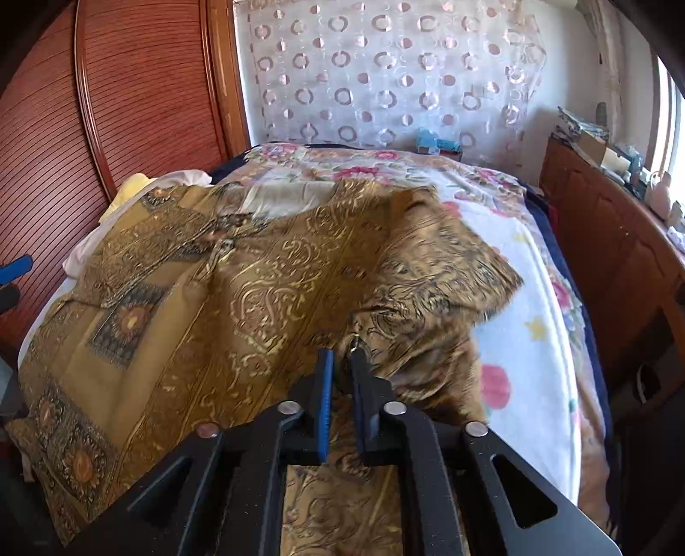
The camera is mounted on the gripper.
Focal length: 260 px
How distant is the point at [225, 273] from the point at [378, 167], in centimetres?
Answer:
103
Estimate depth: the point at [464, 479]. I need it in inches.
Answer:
2
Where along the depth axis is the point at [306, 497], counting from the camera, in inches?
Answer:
4
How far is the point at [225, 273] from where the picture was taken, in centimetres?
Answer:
20
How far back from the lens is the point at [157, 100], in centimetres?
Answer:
65
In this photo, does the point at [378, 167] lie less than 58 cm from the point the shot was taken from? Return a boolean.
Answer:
False
